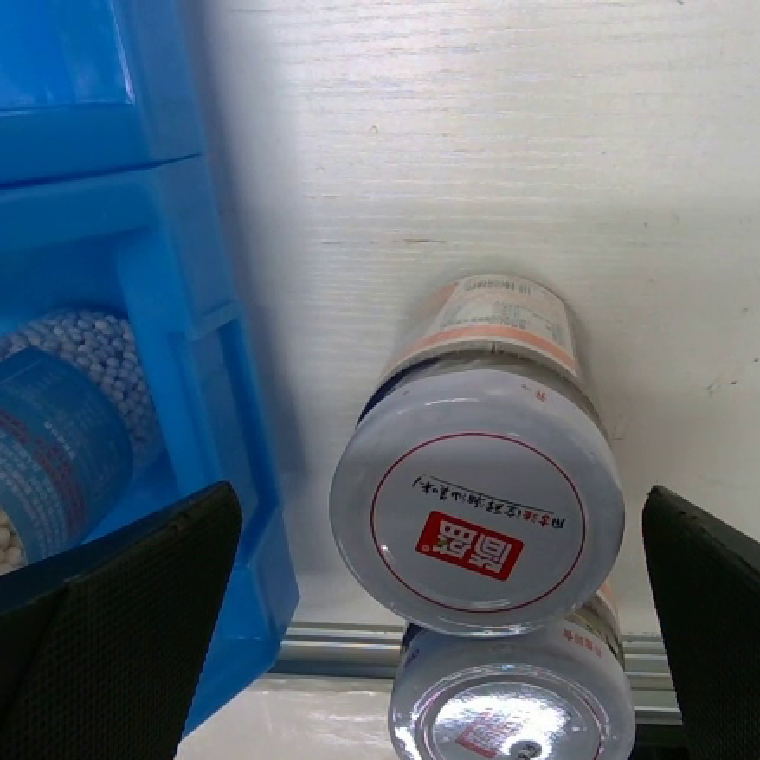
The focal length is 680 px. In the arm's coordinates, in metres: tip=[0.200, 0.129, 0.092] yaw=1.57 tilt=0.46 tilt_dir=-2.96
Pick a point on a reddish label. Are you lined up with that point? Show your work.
Reddish label: at (454, 541)
Where the gripper would land: (439, 501)
Offset right in the image ~ 0.005 m
Offset up in the image ~ -0.003 m
Image right, in the arm's axes = (cos(yaw), sin(yaw)) = (cos(1.57), sin(1.57)) = (0.001, 1.000)
Image up, in the arm's axes = (-sin(yaw), cos(yaw)) = (-1.000, 0.001)
Move = offset right * image right + offset up * image up = 0.005 * (0.001, 1.000) + (-0.003) * (-1.000, 0.001) = (0.003, 0.005) m
Target = tip + move = (0.200, 0.129) + (0.003, 0.005) = (0.203, 0.134) m
Length of the move = sqrt(0.003**2 + 0.005**2) = 0.006 m
Lined up (within 0.02 m)? 0.006 < 0.02, so yes
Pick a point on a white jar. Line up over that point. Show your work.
White jar: at (476, 509)
Where the gripper would land: (439, 501)
Offset right in the image ~ 0.009 m
Offset up in the image ~ 0.005 m
Image right, in the arm's axes = (cos(yaw), sin(yaw)) = (cos(1.57), sin(1.57)) = (0.001, 1.000)
Image up, in the arm's axes = (-sin(yaw), cos(yaw)) = (-1.000, 0.001)
Move = offset right * image right + offset up * image up = 0.009 * (0.001, 1.000) + 0.005 * (-1.000, 0.001) = (-0.005, 0.009) m
Target = tip + move = (0.200, 0.129) + (-0.005, 0.009) = (0.195, 0.138) m
Length of the move = sqrt((-0.005)**2 + 0.009**2) = 0.010 m
Lined up to begin with (within 0.02 m)? 0.010 < 0.02, so yes
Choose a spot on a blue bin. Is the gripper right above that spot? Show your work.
Blue bin: at (118, 241)
Where the gripper would land: (439, 501)
Offset right in the image ~ -0.077 m
Offset up in the image ~ 0.051 m
Image right, in the arm's axes = (cos(yaw), sin(yaw)) = (cos(1.57), sin(1.57)) = (0.001, 1.000)
Image up, in the arm's axes = (-sin(yaw), cos(yaw)) = (-1.000, 0.001)
Move = offset right * image right + offset up * image up = -0.077 * (0.001, 1.000) + 0.051 * (-1.000, 0.001) = (-0.051, -0.077) m
Target = tip + move = (0.200, 0.129) + (-0.051, -0.077) = (0.149, 0.052) m
Length of the move = sqrt((-0.051)**2 + (-0.077)**2) = 0.092 m
Lined up (within 0.02 m)? 0.092 >= 0.02, so no
